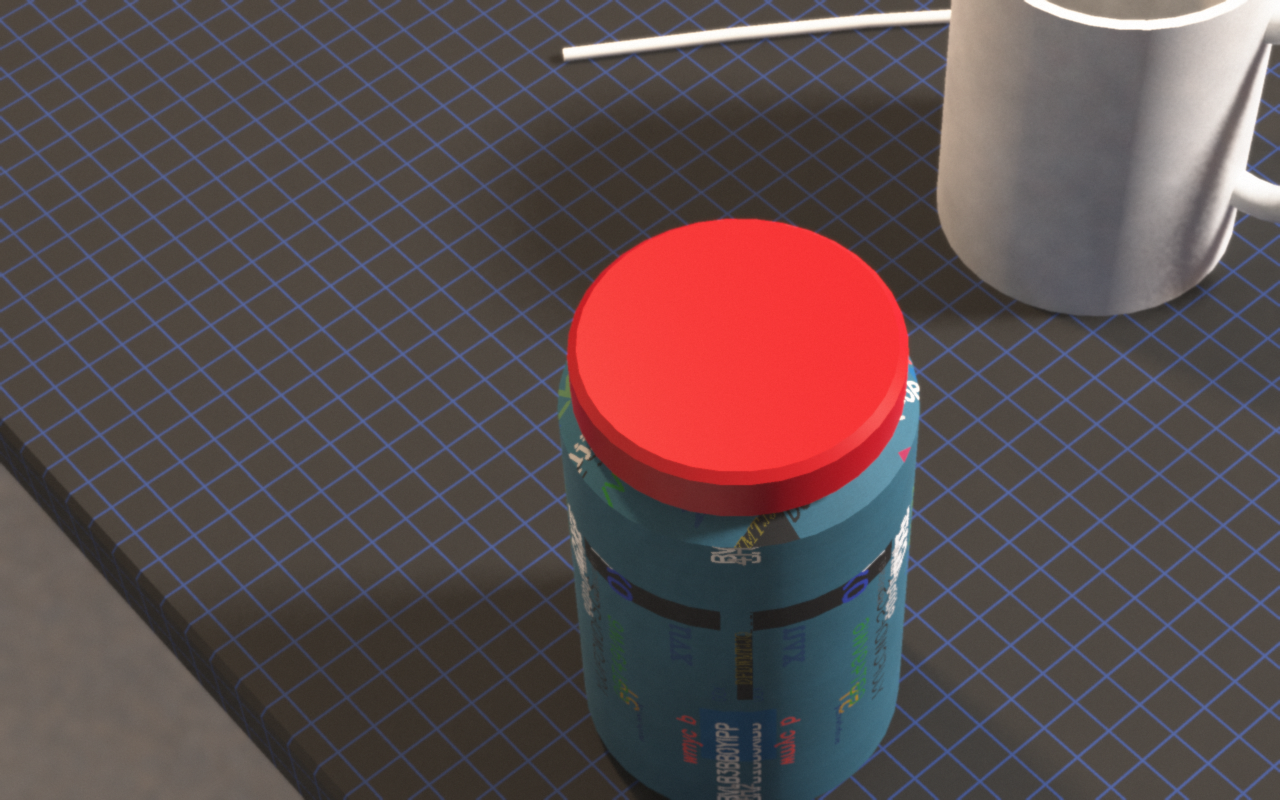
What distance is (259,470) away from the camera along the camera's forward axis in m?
0.72

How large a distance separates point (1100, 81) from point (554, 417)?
17.3cm

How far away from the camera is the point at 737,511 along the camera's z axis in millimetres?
549

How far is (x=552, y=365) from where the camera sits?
0.74m

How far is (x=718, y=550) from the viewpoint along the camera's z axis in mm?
555

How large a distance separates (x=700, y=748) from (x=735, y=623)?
2.20 inches

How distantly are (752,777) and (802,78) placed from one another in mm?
255

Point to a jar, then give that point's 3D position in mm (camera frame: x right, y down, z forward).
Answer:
(739,508), at (21, 22, 548)

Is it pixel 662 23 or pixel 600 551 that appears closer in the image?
pixel 600 551

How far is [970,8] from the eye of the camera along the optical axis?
68.6 centimetres

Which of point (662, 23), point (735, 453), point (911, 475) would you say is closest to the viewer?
point (735, 453)

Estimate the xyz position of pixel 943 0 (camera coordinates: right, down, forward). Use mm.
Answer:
(94, -123, 821)

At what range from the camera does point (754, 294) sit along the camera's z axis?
0.57 metres

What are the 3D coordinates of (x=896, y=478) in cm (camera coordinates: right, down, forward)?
(5.5, 1.7, 56.6)

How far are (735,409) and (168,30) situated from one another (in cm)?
34.1

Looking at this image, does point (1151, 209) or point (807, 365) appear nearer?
point (807, 365)

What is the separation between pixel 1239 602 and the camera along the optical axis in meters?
0.68

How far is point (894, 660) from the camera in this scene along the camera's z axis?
63.5 cm
